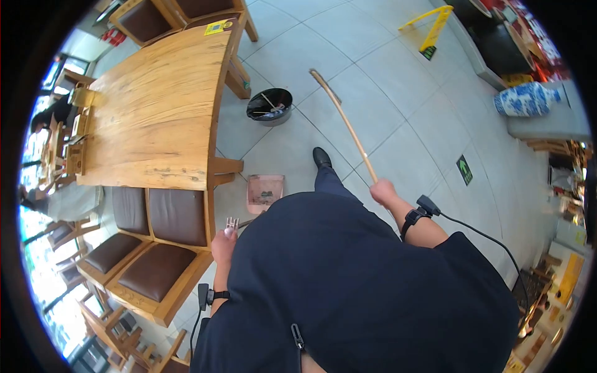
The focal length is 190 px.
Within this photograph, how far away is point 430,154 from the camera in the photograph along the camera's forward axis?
52.98 inches

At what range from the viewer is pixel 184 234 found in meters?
0.858

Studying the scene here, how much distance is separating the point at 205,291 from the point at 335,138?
1216mm

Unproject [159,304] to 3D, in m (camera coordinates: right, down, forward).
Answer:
(-0.568, 0.394, 0.470)

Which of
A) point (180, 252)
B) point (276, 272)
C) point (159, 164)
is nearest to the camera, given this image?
point (276, 272)

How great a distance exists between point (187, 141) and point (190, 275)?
0.579 m

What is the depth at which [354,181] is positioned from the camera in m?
1.268

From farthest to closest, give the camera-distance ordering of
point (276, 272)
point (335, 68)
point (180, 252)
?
point (335, 68) > point (180, 252) > point (276, 272)

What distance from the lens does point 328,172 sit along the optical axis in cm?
116.5

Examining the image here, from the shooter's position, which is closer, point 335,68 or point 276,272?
point 276,272

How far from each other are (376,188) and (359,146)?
0.751 feet

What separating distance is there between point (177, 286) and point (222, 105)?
1160 mm

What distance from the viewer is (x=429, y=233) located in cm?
35.3

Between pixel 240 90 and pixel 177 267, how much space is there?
1.085 m

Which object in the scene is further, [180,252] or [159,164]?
[180,252]

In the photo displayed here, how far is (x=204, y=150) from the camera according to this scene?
20.87 inches

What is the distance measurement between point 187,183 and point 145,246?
0.708 meters

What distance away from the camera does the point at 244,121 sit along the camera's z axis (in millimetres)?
1200

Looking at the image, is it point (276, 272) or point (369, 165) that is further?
point (369, 165)

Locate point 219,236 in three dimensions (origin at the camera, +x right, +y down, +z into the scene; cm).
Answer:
(-27.4, 10.8, 52.8)

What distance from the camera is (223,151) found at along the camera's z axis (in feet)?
4.119

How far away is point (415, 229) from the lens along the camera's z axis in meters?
0.385

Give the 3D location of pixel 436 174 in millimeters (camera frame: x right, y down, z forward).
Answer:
(1103, -228, 1392)
